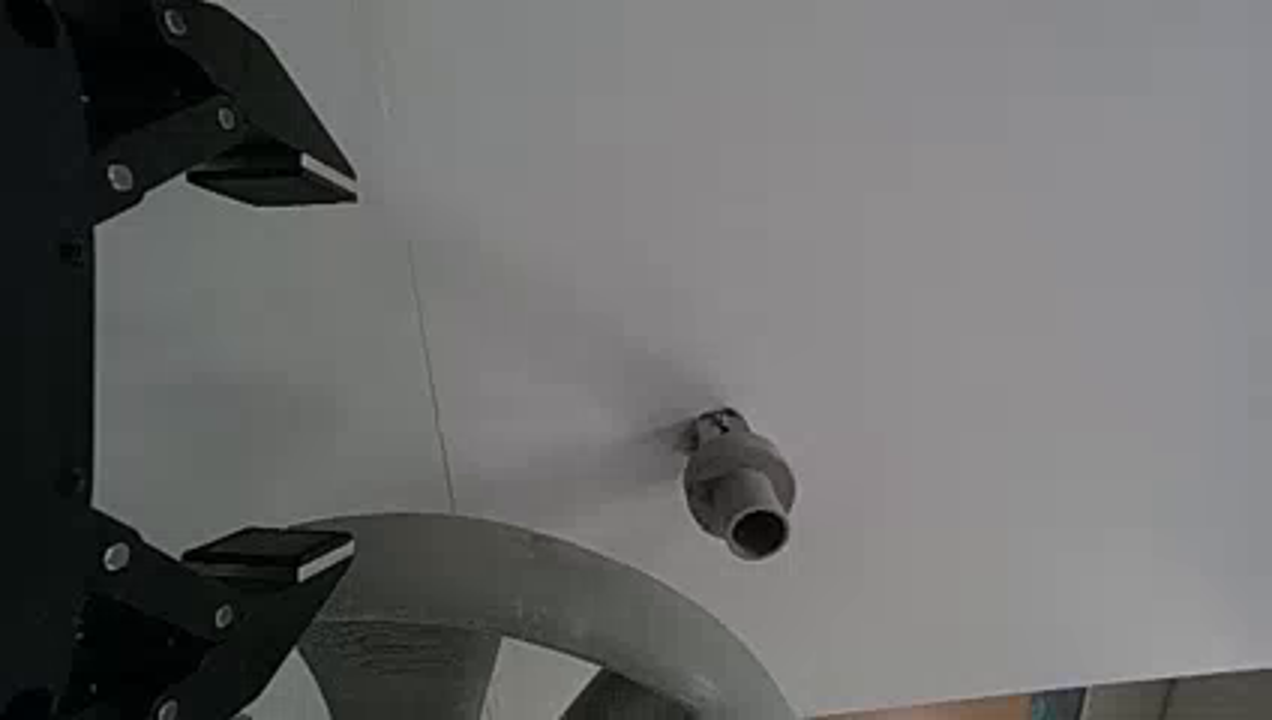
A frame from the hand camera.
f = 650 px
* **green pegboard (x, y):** Green pegboard not found
* **wheel position in the image:** x=601, y=598
